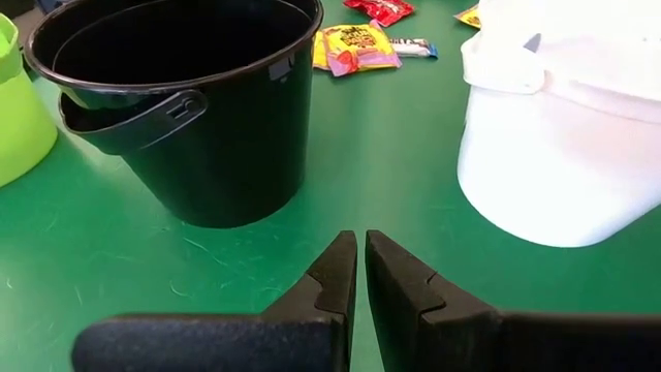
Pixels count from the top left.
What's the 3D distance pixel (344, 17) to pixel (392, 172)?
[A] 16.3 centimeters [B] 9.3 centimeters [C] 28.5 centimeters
C
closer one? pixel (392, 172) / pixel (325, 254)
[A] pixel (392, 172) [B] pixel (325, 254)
B
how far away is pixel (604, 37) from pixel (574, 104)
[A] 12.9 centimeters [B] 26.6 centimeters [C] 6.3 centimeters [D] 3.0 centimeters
A
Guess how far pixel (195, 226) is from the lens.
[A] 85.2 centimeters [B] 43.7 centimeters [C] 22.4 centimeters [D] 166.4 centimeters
C
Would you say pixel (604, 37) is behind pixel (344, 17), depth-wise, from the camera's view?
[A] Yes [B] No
B
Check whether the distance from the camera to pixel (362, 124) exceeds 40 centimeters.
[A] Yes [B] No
B
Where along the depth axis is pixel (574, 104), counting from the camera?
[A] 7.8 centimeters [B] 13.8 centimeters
B
